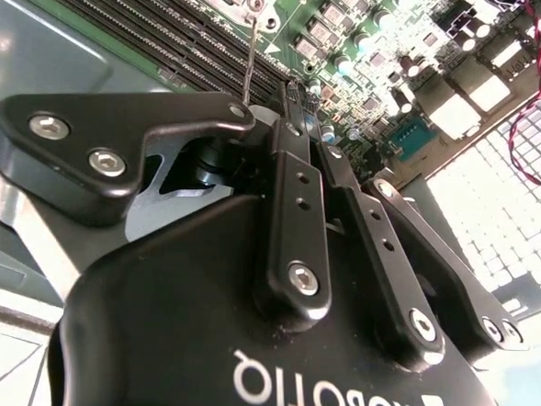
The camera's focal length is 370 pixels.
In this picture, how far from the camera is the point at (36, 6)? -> roughly 17.4 centimeters
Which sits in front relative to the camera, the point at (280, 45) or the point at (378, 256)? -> the point at (378, 256)
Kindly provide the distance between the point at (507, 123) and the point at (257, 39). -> roughly 13.3 centimeters
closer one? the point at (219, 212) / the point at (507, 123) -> the point at (219, 212)
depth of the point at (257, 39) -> roughly 18.9 centimeters
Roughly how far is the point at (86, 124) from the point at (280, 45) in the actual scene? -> roughly 13.7 centimeters
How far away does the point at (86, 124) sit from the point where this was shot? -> roughly 8.1 centimeters
